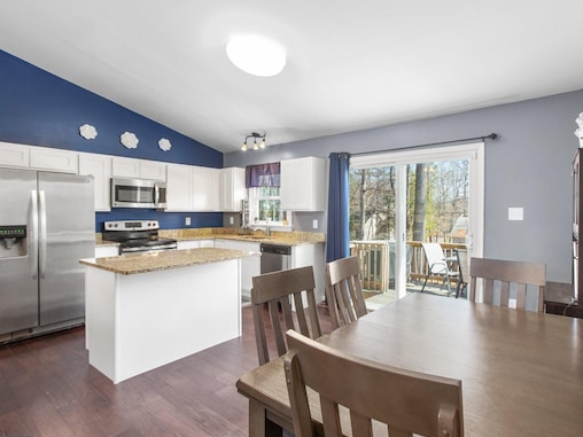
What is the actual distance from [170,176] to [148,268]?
10.4ft

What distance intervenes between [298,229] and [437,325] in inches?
144

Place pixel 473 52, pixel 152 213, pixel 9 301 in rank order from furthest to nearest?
1. pixel 152 213
2. pixel 9 301
3. pixel 473 52

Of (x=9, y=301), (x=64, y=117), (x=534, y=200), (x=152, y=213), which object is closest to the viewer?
(x=534, y=200)

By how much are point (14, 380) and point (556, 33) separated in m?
4.61

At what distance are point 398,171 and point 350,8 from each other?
210 cm

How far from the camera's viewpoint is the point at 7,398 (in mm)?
2466

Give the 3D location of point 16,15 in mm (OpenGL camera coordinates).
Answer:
(-2564, 1911, -3435)

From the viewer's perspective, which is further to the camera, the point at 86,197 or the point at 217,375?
the point at 86,197

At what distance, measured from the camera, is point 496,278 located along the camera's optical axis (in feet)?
6.31

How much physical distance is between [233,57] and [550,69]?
263 cm

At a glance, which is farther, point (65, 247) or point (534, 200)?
point (65, 247)

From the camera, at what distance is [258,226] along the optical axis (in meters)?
5.71

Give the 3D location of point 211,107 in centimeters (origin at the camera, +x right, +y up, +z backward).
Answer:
(-101, 144, -451)

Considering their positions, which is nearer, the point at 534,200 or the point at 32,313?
the point at 534,200

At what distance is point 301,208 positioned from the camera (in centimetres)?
473

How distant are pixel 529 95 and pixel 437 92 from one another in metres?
0.81

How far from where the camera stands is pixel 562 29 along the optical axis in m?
2.12

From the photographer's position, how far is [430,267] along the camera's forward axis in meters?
3.89

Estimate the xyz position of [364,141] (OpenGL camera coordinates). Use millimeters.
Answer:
(941, 981, -4278)

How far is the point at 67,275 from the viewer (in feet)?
12.7

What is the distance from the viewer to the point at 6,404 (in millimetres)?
2391

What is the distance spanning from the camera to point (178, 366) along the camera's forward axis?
286 cm
